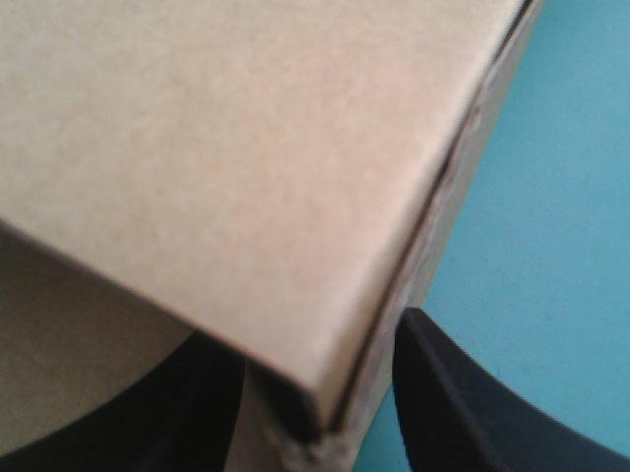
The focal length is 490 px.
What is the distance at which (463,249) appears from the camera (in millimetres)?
256

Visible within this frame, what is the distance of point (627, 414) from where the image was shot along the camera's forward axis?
214 mm

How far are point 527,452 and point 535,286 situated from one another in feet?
0.65

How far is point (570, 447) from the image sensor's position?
6.6cm

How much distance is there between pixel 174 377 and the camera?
3.32 inches

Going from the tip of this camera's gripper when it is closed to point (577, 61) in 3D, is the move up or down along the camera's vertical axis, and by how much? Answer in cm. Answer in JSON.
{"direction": "up", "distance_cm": 13.0}

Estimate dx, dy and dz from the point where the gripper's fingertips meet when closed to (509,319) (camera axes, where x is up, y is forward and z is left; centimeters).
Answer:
(-1.9, 11.5, -9.3)

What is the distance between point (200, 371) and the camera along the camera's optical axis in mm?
87

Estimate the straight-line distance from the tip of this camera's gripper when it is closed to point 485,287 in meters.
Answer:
0.15

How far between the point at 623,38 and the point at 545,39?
0.163 feet

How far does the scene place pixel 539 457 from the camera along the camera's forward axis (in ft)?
0.21

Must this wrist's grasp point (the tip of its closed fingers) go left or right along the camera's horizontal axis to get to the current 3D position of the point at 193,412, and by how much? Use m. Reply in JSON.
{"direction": "left", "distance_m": 0.020}

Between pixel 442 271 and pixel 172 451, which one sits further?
pixel 442 271

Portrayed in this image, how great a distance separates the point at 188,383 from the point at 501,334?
7.47 inches

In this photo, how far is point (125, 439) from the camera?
0.215 feet

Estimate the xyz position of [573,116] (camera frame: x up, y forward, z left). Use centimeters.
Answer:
(5.8, 29.5, -15.6)

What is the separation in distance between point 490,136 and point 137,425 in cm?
26.9

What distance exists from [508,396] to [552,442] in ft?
0.05

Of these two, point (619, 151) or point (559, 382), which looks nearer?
point (559, 382)

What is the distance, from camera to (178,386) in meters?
0.08

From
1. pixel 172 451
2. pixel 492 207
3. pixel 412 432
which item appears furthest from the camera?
pixel 492 207

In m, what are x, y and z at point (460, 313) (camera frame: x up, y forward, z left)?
(-0.049, 0.240, -0.072)

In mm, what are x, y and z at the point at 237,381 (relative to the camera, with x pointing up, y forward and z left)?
(-39, 112, 18)

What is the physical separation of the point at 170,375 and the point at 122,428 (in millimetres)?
17

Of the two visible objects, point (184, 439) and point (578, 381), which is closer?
point (184, 439)

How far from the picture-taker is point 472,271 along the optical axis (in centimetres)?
25.0

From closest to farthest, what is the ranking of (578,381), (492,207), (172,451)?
1. (172,451)
2. (578,381)
3. (492,207)
